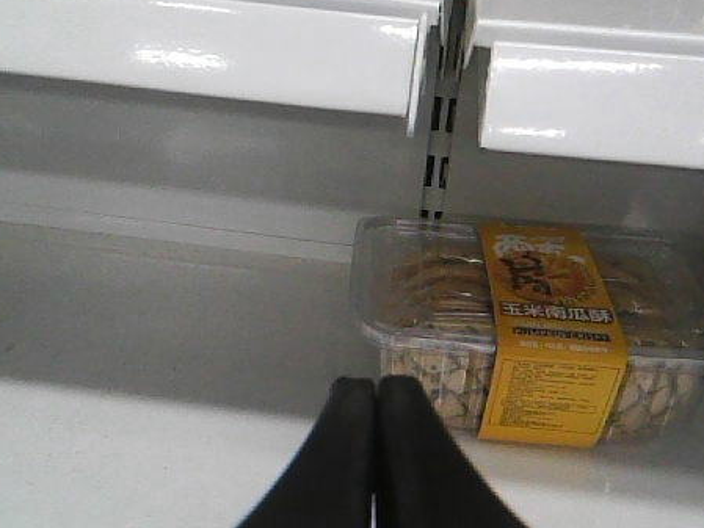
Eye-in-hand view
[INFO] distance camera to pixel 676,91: 19.7 centimeters
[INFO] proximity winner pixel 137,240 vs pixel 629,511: pixel 629,511
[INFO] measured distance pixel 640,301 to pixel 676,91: 30.2 centimeters
